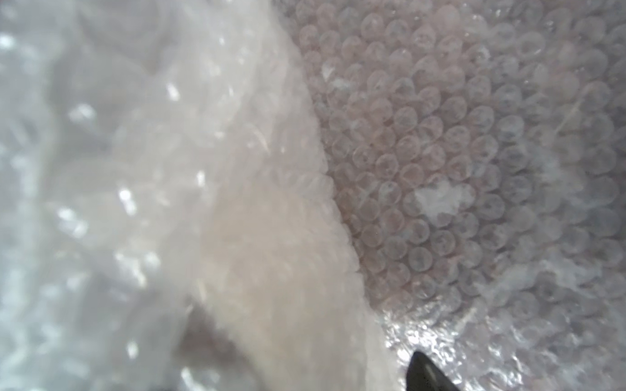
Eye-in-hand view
Estimate the camera's range to the spot at (459, 238). Answer in centimetres. -> 13.2cm.
Estimate the camera's range to the spot at (411, 166). Answer in centimetres. -> 13.3cm.
Estimate the camera's range to the spot at (375, 258). Answer in centimetres. -> 14.0cm.
Estimate the camera's range to the spot at (456, 15). Answer in centimetres. -> 12.4cm.
Estimate the camera's range to the spot at (562, 152). Answer in centimetres. -> 12.1cm.
Estimate the camera's range to the spot at (340, 6). Answer in centimetres. -> 13.2cm.
Along the viewing direction, how far away is the spot at (436, 252)? Answer in centimetres. -> 13.4cm.
Find the real distance, not the image one, between the spot at (375, 258) and the spot at (436, 252). Answer in centimetres. -> 2.5cm.
